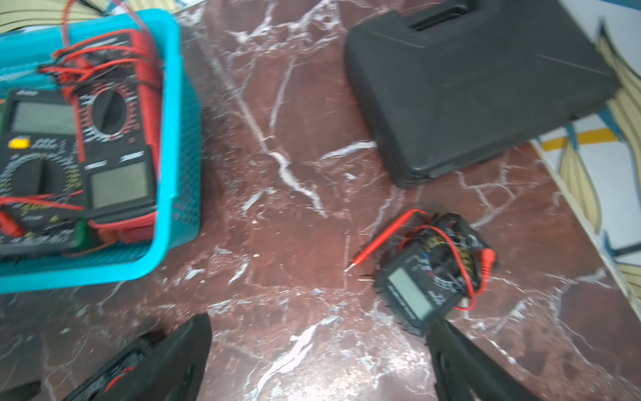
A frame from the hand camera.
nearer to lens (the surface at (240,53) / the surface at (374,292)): The surface at (374,292).
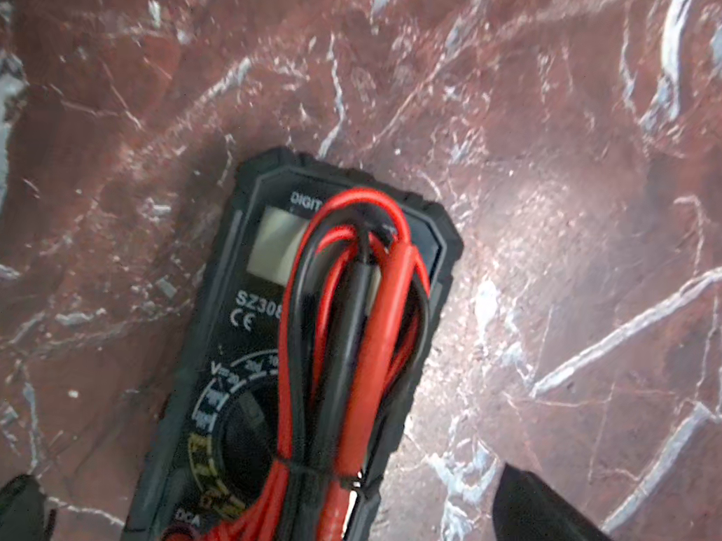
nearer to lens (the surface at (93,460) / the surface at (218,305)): The surface at (218,305).
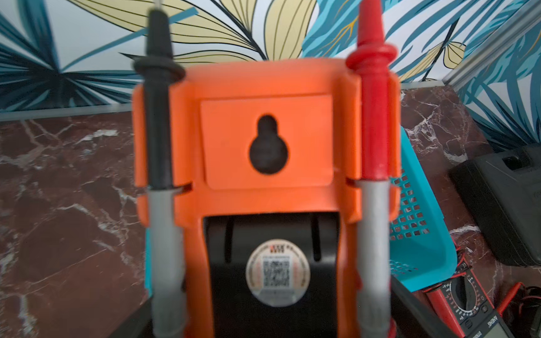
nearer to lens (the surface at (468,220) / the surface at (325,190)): The surface at (325,190).
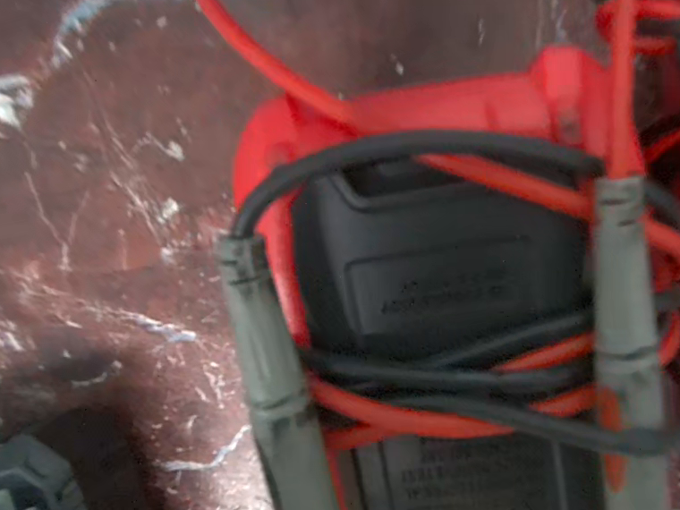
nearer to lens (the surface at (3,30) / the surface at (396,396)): The surface at (396,396).
